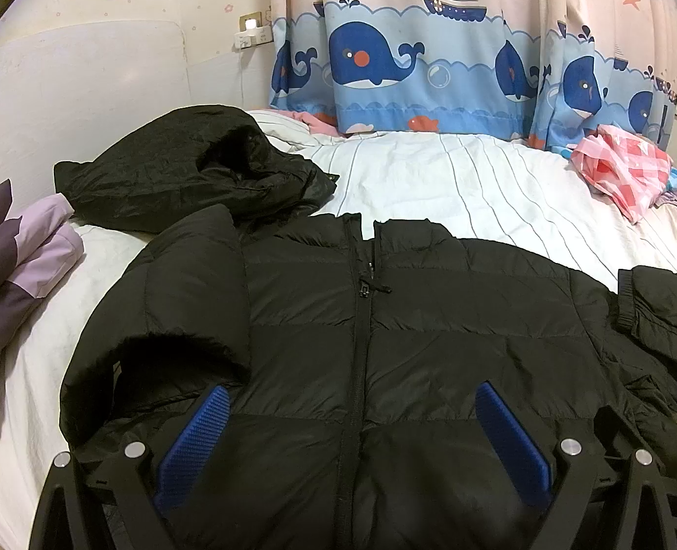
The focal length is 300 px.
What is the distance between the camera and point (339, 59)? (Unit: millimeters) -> 737 mm
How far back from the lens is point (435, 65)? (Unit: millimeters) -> 728 mm
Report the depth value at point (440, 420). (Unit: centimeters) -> 17.9 cm
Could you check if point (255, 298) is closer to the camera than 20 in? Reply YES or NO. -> YES
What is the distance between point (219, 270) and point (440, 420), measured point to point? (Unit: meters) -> 0.199 m
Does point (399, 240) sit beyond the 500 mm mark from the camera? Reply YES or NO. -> NO
